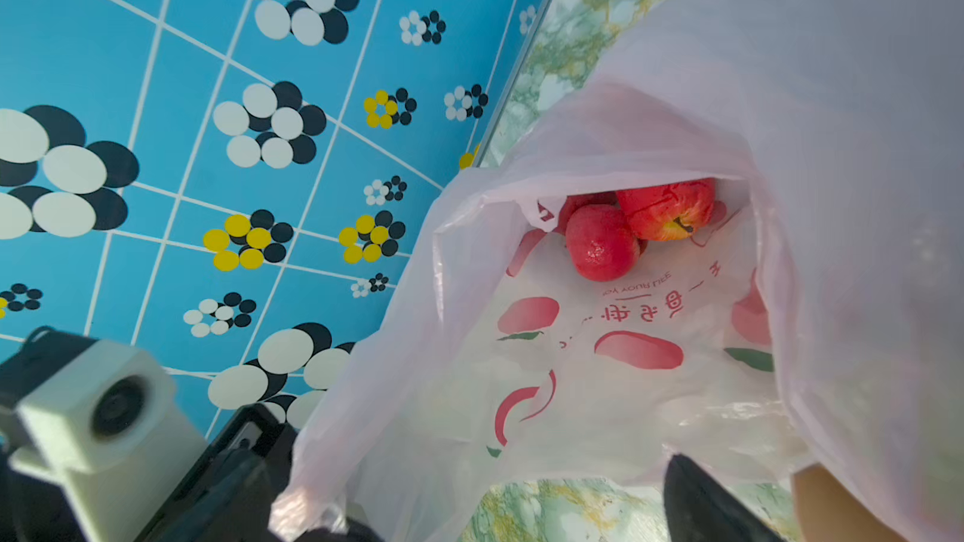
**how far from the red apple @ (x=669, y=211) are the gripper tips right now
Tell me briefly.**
9.6 inches.

